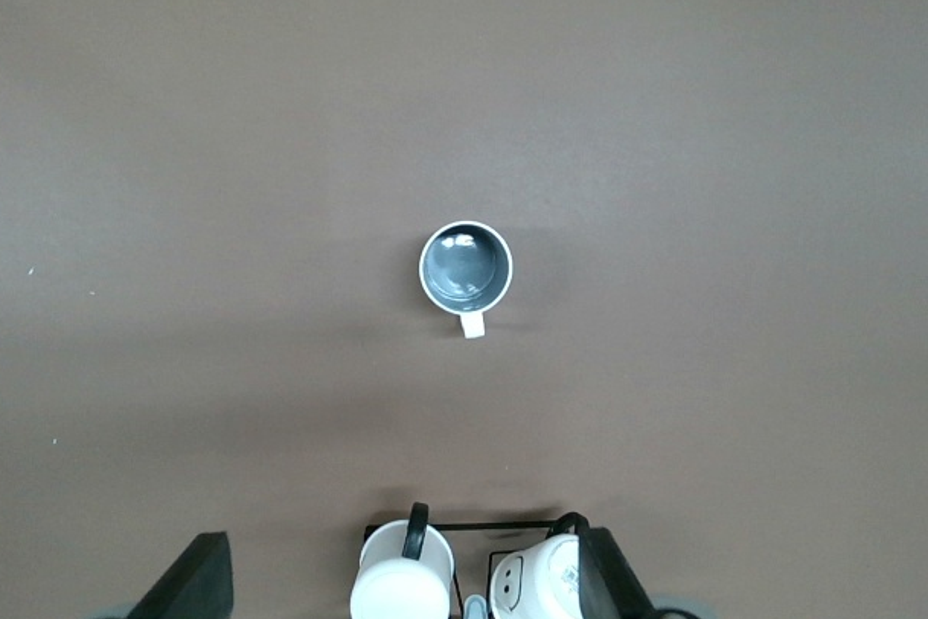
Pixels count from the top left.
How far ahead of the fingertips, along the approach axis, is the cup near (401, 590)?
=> About 11.7 inches
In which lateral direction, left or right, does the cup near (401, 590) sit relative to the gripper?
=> Left
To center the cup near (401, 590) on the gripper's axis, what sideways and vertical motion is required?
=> Left: 0.8 inches, down: 7.6 inches
